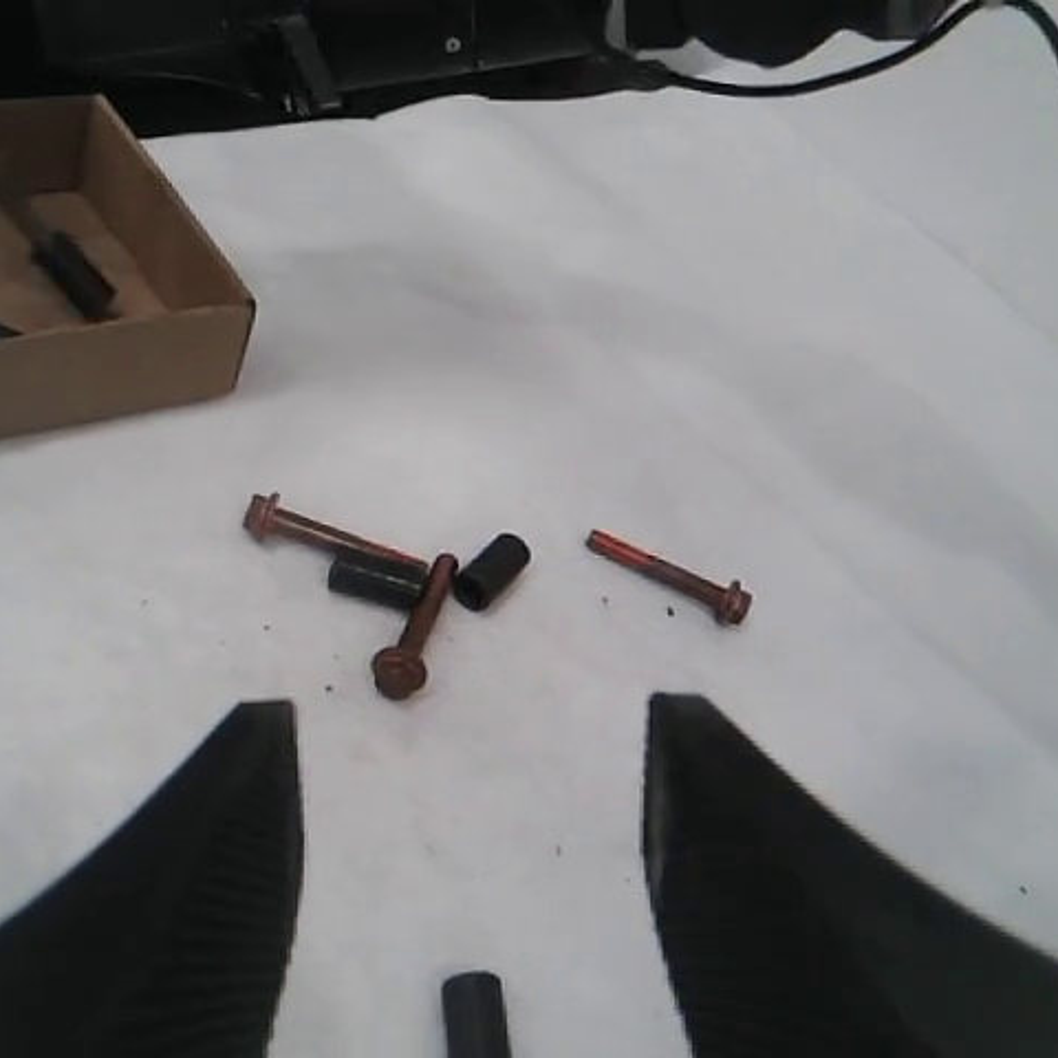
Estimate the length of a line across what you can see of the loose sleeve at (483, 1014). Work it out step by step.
Real size: about 1.7 cm
Opposite edges: (445, 1019), (506, 1012)
Size in the image = sqrt((506 - 445)^2 + (1019 - 1012)^2) = 61 px
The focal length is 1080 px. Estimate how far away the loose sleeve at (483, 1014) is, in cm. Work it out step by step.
Depth = focal length * real size / size in the image = 1080 * 1.7 / 61 = 30.1 cm
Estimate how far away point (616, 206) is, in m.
0.710
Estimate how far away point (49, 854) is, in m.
0.312
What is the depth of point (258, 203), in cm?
57.7
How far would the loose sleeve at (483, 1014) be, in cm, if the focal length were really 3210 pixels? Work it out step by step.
Depth = focal length * real size / size in the image = 3210 * 1.7 / 61 = 89.5 cm
